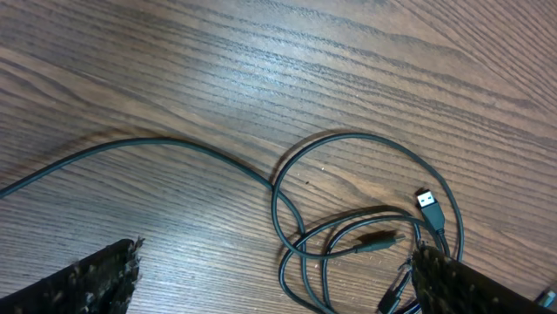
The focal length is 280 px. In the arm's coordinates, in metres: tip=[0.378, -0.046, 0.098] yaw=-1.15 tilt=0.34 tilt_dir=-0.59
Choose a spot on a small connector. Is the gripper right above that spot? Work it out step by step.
Small connector: pixel (428, 204)
Where the gripper would land: (234, 166)
Gap right in the picture ≈ 0.169 m
Gap up in the picture ≈ -0.047 m
Picture right, in the arm's axes = (cos(yaw), sin(yaw)) = (cos(-1.15), sin(-1.15)) = (0.408, -0.913)
Picture up, in the arm's axes = (-sin(yaw), cos(yaw)) = (0.913, 0.408)
Move = gap right × picture right + gap up × picture up = 0.169 × (0.408, -0.913) + (-0.047) × (0.913, 0.408) = (0.026, -0.173) m
New position = tip + move = (0.378, -0.046) + (0.026, -0.173) = (0.404, -0.219) m
Distance to move = √(0.026² + (-0.173)²) = 0.175 m
Lined up (within 0.02 m)? 0.175 ≥ 0.02, so no
